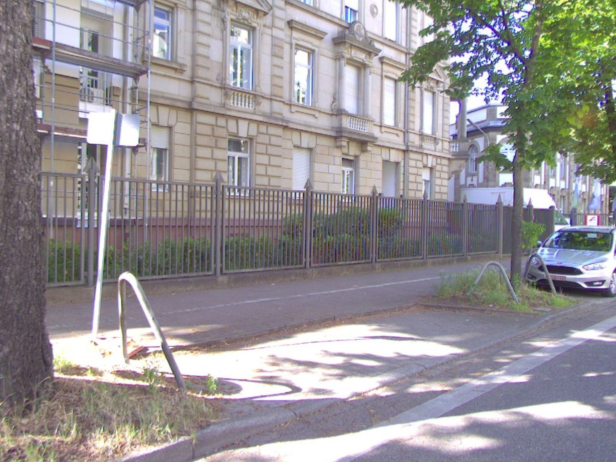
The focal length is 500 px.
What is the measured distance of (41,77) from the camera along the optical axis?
3.19 meters

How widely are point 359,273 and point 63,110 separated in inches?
349

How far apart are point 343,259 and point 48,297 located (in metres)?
7.63

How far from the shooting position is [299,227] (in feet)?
41.3

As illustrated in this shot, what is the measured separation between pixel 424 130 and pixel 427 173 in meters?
2.23

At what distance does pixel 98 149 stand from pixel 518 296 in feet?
38.9

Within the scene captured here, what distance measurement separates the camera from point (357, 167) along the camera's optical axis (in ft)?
73.4

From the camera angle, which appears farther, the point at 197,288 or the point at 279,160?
the point at 279,160

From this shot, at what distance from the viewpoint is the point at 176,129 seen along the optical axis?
15.5 m

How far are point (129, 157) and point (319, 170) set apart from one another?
825cm

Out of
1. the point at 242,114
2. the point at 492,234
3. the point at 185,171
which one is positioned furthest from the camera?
the point at 492,234

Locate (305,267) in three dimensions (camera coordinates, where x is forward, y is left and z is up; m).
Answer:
(11.39, 0.06, -0.81)

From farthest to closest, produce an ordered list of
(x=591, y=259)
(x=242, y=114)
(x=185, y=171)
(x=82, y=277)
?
(x=242, y=114)
(x=185, y=171)
(x=591, y=259)
(x=82, y=277)

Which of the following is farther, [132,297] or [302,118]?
[302,118]

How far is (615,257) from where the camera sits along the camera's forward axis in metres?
11.3

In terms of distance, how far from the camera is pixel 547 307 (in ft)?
29.6

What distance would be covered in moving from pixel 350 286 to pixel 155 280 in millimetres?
3891

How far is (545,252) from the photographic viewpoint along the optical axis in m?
12.0

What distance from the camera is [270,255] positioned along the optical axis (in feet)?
37.3

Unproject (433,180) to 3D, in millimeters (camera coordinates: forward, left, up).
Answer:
(26811, -6584, 2591)

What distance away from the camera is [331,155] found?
20830 millimetres

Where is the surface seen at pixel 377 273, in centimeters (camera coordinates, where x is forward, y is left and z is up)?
(1245, -170, -101)

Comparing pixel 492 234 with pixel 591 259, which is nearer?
pixel 591 259
